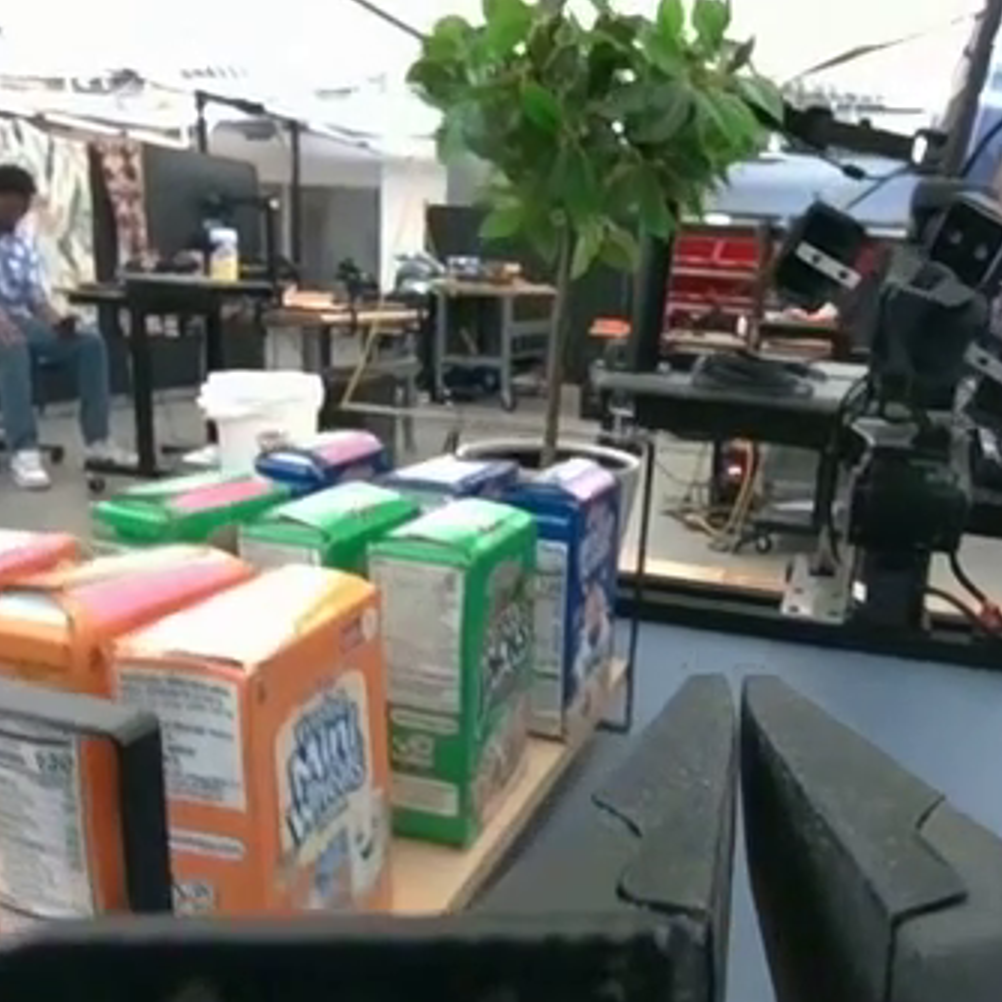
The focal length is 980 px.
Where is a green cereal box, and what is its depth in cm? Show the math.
Pixel: (322, 526)
Edge pixels: (250, 522), (388, 531)
Apparent span = √((388 - 250)² + (531 - 522)²) = 138 px
Physical span ≈ 5.0 cm
Depth = focal length × physical span / apparent span = 980 × 5.0 / 138 = 35.5 cm
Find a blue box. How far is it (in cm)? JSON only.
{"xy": [568, 496], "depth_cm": 44.7}
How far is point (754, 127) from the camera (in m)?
0.59
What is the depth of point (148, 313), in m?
3.79
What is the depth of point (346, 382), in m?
4.26
